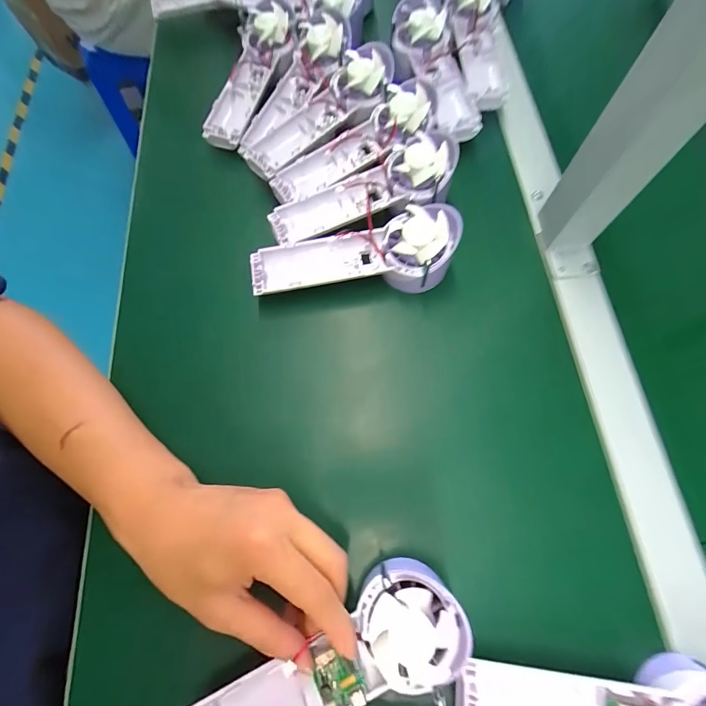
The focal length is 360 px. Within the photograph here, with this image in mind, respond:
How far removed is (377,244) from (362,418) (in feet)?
0.939

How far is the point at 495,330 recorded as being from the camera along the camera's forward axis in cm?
41.8

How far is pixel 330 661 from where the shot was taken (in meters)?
0.216

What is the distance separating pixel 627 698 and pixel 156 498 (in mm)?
301

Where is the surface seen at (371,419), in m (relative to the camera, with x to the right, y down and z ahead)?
(0.027, 0.097, 0.528)

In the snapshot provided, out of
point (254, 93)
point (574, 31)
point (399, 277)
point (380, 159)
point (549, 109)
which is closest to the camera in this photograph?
point (399, 277)

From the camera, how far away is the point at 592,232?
1.039 feet

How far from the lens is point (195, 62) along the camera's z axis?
1.484ft

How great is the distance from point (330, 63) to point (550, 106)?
91.5 cm

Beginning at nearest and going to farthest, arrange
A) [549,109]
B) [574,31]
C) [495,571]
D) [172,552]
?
1. [172,552]
2. [495,571]
3. [574,31]
4. [549,109]

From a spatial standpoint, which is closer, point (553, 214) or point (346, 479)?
point (553, 214)

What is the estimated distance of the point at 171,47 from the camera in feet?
1.549

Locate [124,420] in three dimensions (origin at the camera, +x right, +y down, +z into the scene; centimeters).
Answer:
(-16.7, 4.9, 26.3)

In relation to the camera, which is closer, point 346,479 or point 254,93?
point 254,93

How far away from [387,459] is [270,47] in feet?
1.708

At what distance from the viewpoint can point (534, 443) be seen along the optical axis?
18.50 inches

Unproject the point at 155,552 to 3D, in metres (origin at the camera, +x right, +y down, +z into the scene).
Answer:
(-0.116, 0.117, 0.210)

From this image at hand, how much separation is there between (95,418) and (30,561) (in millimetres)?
114

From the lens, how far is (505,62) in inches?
15.07

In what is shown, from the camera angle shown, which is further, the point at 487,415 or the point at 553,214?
the point at 487,415

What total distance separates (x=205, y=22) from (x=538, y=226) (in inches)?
16.44

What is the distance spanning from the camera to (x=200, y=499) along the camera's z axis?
0.744 ft

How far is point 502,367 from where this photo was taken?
44.5cm
